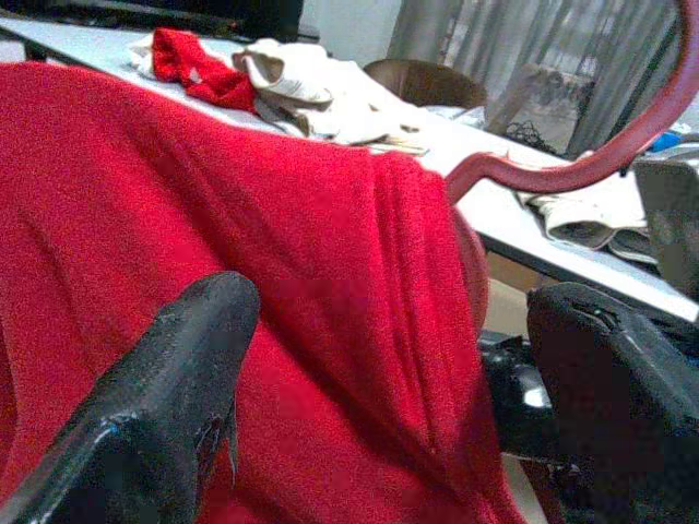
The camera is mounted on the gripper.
(1) Quick one: depth of the surface at 214,246?
1. 36.1 inches
2. 17.8 inches
3. 4.3 inches
4. 8.8 inches
Solution: 3
(2) Would you say the surface at 91,252 sits under 2.1 inches away from the camera?
1. Yes
2. No
Solution: 2
(3) 2 inches — is the surface at 427,229 closer than that to the camera?
1. Yes
2. No
Solution: 2
